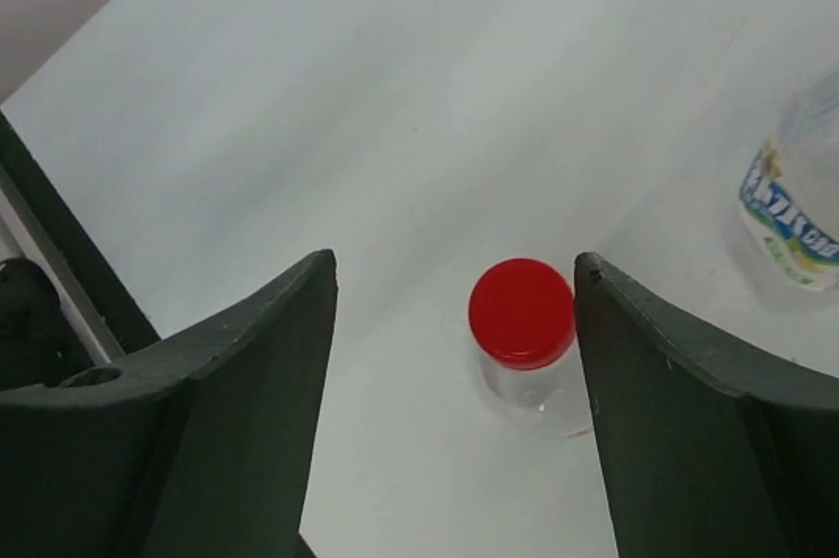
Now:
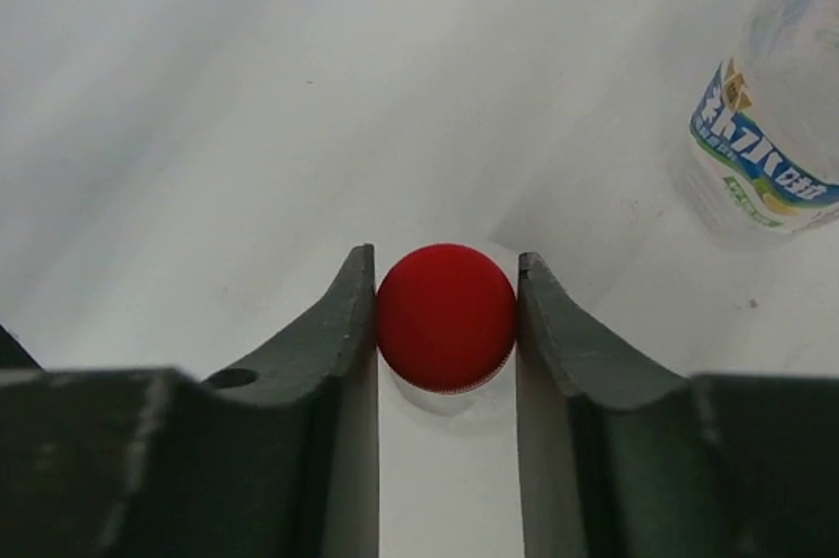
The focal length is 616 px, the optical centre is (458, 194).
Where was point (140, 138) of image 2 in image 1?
[268, 164]
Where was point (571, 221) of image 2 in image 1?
[631, 270]
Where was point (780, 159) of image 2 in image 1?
[804, 221]
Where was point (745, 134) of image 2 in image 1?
[779, 199]
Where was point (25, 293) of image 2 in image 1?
[160, 283]
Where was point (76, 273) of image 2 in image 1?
[203, 270]
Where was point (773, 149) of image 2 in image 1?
[800, 213]
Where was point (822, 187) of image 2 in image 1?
[837, 245]
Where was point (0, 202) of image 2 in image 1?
[149, 206]
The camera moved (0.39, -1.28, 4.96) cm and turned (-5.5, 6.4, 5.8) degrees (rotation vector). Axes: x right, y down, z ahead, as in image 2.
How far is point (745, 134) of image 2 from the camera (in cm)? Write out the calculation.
Same point in image 1: (779, 199)
Lens distortion: small
Without the rotation = (779, 199) rotated by (5.5, -6.4, -5.8) degrees = (694, 113)
Parallax in x = 694 - 745 = -51 px
Pixels from centre = 694 - 458 = 236 px
Depth = (focal length · move right - pixels from centre · move ahead) / parallax = (616 · 0.39 - 236 · 4.96) / (-51) = (240.24 - 1170.56) / (-51) = -930.32 / (-51) = 18.2 cm
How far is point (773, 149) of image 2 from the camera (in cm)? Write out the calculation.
Same point in image 1: (800, 213)
Lens distortion: small
Without the rotation = (800, 213) rotated by (5.5, -6.4, -5.8) degrees = (713, 125)
Parallax in x = 713 - 773 = -60 px
Pixels from centre = 713 - 458 = 255 px
Depth = (focal length · move right - pixels from centre · move ahead) / parallax = (616 · 0.39 - 255 · 4.96) / (-60) = (240.24 - 1264.8) / (-60) = -1024.56 / (-60) = 17.1 cm
